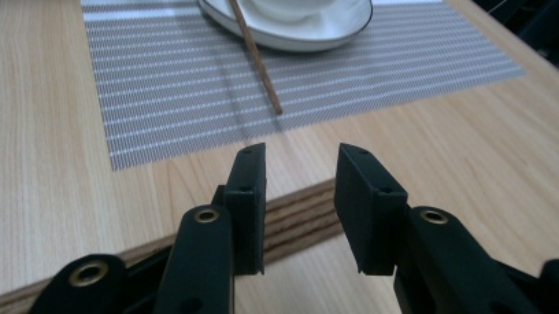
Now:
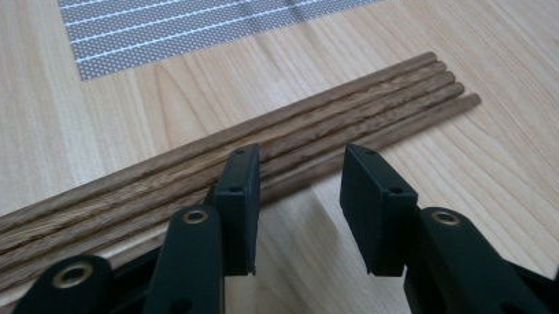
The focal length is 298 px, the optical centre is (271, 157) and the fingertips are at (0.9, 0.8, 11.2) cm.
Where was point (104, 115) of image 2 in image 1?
[127, 200]
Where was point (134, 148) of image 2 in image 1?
[147, 229]
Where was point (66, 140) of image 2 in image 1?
[97, 219]
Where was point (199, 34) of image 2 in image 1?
[202, 138]
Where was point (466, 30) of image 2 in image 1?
[402, 147]
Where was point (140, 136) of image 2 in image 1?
[152, 219]
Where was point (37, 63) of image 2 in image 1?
[80, 154]
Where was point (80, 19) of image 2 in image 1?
[115, 120]
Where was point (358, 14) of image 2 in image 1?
[323, 128]
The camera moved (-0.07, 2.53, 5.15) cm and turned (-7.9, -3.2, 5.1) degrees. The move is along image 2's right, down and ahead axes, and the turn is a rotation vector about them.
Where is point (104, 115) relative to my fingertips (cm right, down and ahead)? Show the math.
Same point in image 1: (127, 200)
Lens distortion: small
Corrected for the turn = (127, 200) rotated by (7.9, 3.2, -5.1) degrees = (151, 170)
Disparity in y = 170 - 115 = 55 px
Pixels from centre = 170 - 157 = 13 px
Depth = (focal length × move down - pixels from centre × move ahead) / disparity = (298 × 2.53 - 13 × 5.15) / 55 = (753.94 - 66.95) / 55 = 686.99 / 55 = 12.5 cm
Right of the camera = (x - centre x) × depth / focal length = (104 - 271) × 12.5 / 298 = -7.0 cm
Down from the camera = (y - centre y) × depth / focal length = (115 - 157) × 12.5 / 298 = -1.8 cm
Offset = (right, down, depth) - fingertips = (-7.0, -1.8, 12.5) - (0.9, 0.8, 11.2) = (-7.9, -2.6, 1.3) cm
Is that point where the fingertips would close? no
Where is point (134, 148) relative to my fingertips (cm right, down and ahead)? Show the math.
Same point in image 1: (147, 229)
Lens distortion: small
Corrected for the turn = (147, 229) rotated by (7.9, 3.2, -5.1) degrees = (174, 195)
Disparity in y = 195 - 148 = 47 px
Pixels from centre = 195 - 157 = 38 px
Depth = (focal length × move down - pixels from centre × move ahead) / disparity = (298 × 2.53 - 38 × 5.15) / 47 = (753.94 - 195.7) / 47 = 558.24 / 47 = 11.9 cm
Right of the camera = (x - centre x) × depth / focal length = (134 - 271) × 11.9 / 298 = -5.5 cm
Down from the camera = (y - centre y) × depth / focal length = (148 - 157) × 11.9 / 298 = -0.4 cm
Offset = (right, down, depth) - fingertips = (-5.5, -0.4, 11.9) - (0.9, 0.8, 11.2) = (-6.4, -1.2, 0.7) cm
Is that point where the fingertips would close? no
